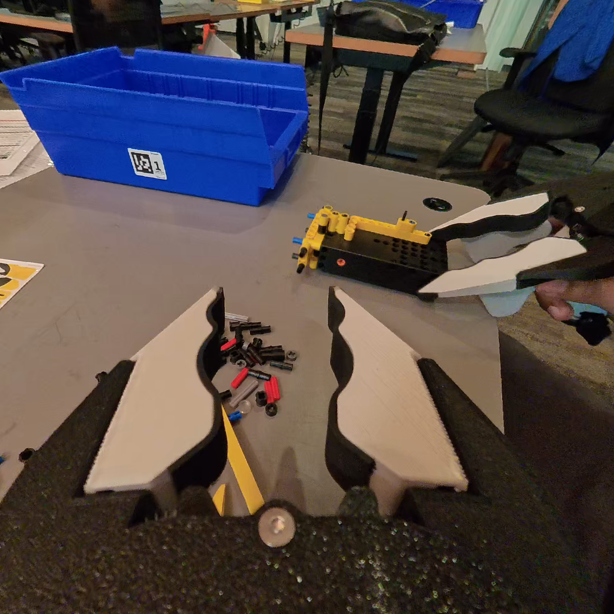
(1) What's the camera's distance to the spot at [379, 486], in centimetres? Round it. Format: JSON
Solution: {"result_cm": 7}
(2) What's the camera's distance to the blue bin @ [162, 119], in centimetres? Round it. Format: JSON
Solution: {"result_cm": 31}
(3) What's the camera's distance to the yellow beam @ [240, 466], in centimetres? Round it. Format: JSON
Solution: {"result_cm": 16}
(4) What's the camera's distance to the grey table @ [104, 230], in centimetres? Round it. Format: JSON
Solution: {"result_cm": 31}
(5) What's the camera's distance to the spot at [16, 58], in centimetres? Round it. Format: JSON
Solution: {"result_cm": 282}
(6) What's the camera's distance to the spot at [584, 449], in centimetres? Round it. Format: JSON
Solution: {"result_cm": 31}
